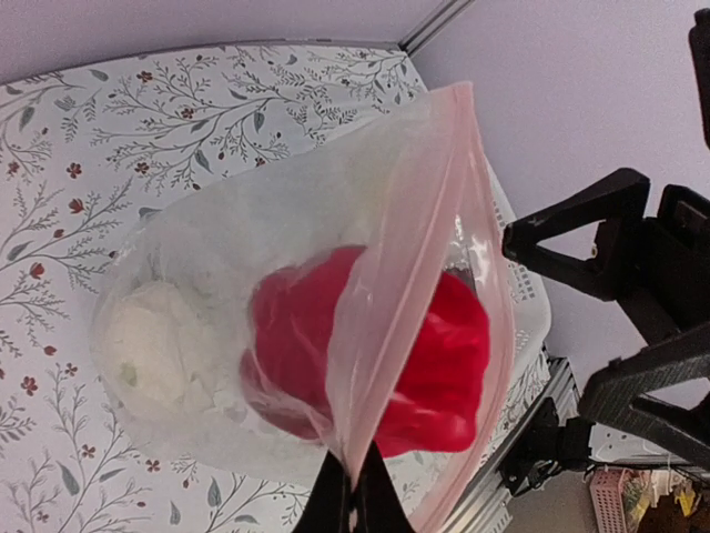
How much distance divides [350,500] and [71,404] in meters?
0.320

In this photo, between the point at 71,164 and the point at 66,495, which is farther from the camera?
the point at 71,164

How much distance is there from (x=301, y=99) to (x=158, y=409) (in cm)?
41.7

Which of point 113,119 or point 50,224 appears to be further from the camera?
point 113,119

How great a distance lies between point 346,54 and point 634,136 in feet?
1.596

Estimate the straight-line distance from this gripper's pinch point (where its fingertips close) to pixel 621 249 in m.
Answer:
0.154

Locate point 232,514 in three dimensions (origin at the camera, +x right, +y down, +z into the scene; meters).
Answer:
(-0.118, 0.251, 0.305)

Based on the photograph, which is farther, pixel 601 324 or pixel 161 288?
pixel 601 324

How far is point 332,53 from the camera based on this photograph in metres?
0.545

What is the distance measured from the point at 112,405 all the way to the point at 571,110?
738mm

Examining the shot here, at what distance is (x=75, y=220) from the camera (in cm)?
29.8

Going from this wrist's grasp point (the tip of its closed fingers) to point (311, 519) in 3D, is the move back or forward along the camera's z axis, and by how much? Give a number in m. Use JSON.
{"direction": "back", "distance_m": 0.035}

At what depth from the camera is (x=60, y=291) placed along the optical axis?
0.276 m

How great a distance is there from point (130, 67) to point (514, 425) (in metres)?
0.768

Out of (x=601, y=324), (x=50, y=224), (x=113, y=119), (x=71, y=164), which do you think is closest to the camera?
(x=50, y=224)

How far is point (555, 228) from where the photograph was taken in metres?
0.148

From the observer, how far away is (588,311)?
0.638 meters

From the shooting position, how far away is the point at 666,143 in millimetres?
423

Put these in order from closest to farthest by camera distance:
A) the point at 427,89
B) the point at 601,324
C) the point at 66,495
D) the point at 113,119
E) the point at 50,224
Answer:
the point at 66,495
the point at 50,224
the point at 113,119
the point at 601,324
the point at 427,89

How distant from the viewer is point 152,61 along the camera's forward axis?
376mm

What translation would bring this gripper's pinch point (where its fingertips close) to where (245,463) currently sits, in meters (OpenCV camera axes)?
(-0.101, 0.140, 0.222)

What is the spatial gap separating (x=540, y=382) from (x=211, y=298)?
60.5cm

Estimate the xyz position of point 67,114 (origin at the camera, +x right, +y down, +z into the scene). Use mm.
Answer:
(-307, -158, 308)

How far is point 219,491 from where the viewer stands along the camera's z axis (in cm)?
30.7

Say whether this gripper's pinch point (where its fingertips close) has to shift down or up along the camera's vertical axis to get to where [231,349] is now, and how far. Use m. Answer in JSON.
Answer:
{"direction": "down", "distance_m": 0.023}

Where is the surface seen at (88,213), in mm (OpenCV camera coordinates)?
(-256, -47, 306)

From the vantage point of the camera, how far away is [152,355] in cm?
28.7
